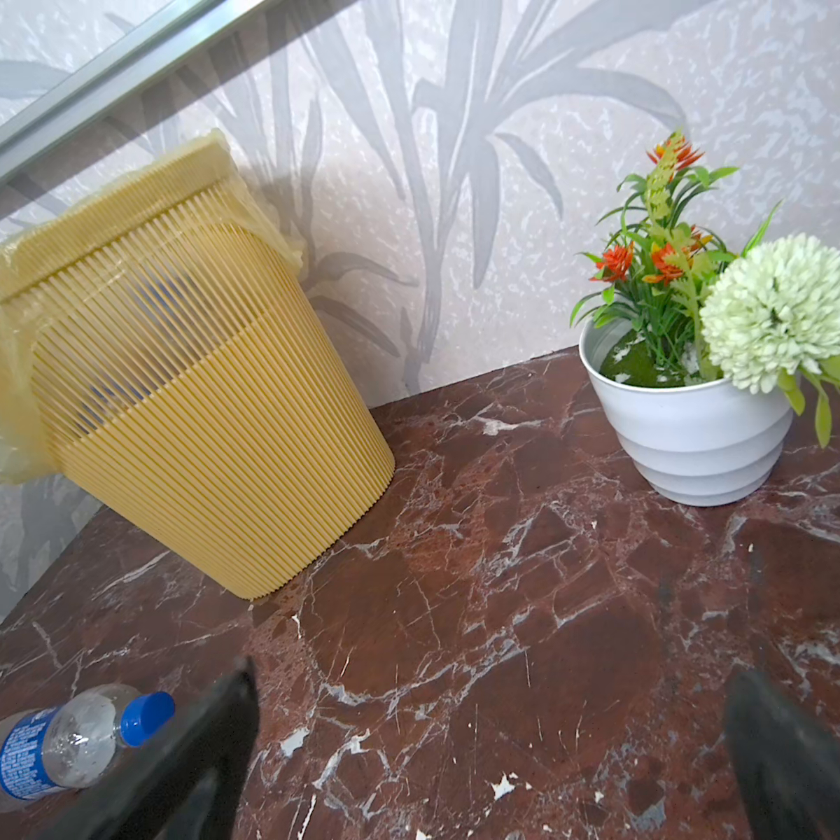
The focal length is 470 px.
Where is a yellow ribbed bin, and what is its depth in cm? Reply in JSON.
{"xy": [121, 354], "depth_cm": 31.2}
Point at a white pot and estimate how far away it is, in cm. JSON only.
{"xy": [700, 435], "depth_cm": 26.6}
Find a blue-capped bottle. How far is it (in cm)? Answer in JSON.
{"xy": [47, 750], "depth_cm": 33.1}
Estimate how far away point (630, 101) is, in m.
0.419
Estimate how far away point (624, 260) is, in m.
0.283
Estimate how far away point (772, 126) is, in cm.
41.6
